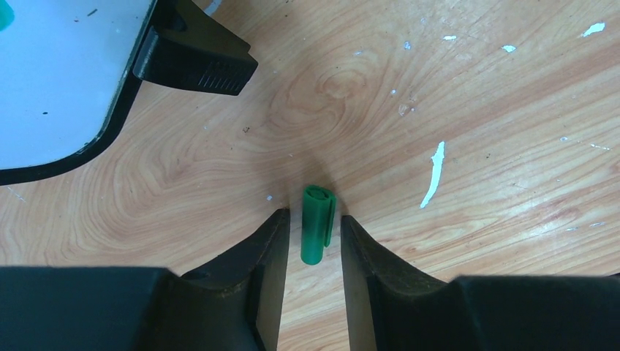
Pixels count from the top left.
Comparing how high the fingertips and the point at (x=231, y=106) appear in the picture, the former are lower.
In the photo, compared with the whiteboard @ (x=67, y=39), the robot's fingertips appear lower.
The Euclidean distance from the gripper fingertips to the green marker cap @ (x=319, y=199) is 17 mm.
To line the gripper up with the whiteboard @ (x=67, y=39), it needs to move 54 mm to the left.
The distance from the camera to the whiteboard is 69 mm.
